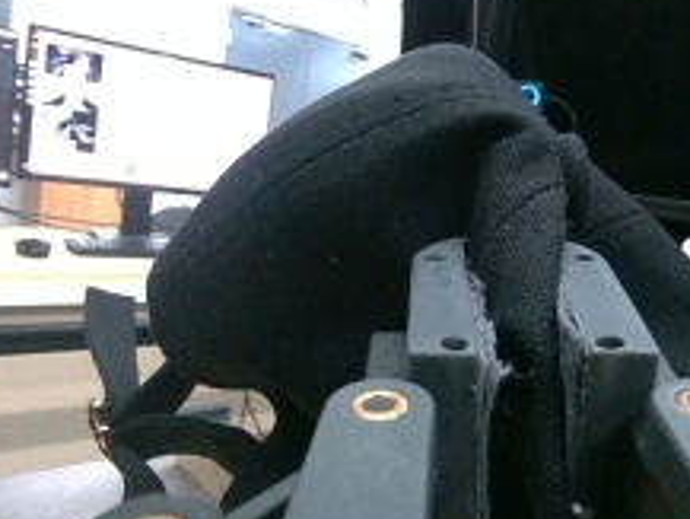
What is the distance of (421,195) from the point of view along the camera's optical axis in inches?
5.09

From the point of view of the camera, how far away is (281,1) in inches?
169.57

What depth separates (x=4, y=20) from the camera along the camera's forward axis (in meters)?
2.024

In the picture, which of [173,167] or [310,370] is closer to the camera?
[310,370]

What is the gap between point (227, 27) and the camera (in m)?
4.057

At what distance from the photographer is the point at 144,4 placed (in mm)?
3695

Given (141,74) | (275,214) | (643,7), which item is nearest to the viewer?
(275,214)

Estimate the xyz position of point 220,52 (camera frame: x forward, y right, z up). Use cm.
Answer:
(406.9, -70.0, 119.0)

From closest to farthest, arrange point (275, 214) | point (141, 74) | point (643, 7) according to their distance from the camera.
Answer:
1. point (275, 214)
2. point (643, 7)
3. point (141, 74)

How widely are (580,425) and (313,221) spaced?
0.067 m

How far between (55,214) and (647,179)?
1484 mm

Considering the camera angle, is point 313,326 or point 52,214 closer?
point 313,326

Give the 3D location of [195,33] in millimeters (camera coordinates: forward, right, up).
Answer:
(3989, -827, 1270)

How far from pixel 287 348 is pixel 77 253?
61.60 inches

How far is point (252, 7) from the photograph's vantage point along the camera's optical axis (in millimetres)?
4199

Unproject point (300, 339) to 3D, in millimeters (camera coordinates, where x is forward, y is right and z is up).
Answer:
(148, -9, -17)

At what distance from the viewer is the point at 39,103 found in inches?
66.09

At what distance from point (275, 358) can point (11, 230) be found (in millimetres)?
1754

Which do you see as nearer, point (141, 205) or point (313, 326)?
point (313, 326)

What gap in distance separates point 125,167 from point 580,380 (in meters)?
1.833

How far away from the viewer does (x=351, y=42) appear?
15.165 ft

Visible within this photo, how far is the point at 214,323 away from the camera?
148 millimetres

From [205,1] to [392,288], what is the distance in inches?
163.40
